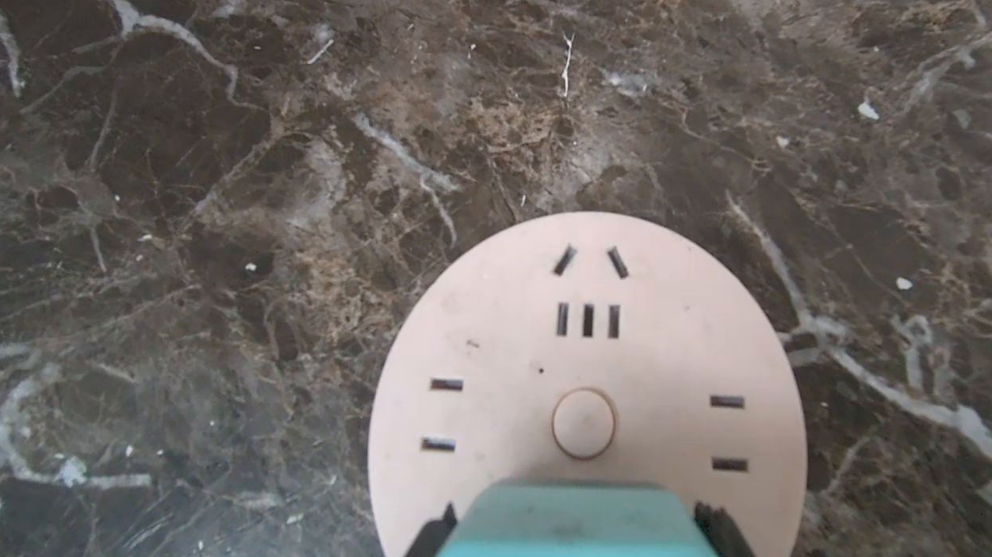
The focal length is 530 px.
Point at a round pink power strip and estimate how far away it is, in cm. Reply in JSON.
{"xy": [587, 355], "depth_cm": 12.7}
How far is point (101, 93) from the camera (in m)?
0.200
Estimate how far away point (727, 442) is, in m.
0.120
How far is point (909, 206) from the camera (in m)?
0.168
